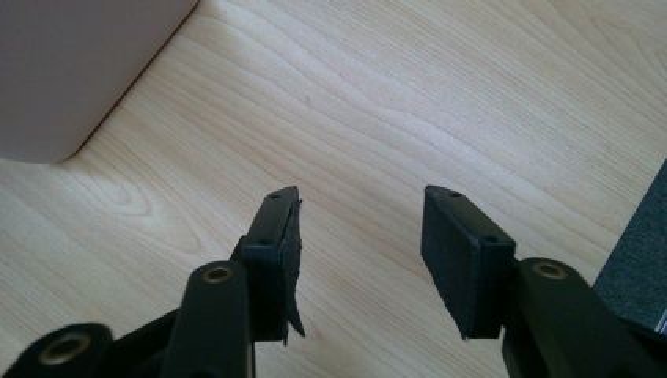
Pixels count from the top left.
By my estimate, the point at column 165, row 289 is 18.4cm from the camera.
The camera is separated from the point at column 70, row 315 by 18.4cm.
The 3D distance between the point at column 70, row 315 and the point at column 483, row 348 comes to 22.0cm.
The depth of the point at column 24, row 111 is 15.0cm.
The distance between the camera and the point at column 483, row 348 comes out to 17.4cm.
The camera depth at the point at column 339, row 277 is 18.1cm.
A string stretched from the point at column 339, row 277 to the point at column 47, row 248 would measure 16.3cm.
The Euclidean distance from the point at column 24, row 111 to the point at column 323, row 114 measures 13.8cm.
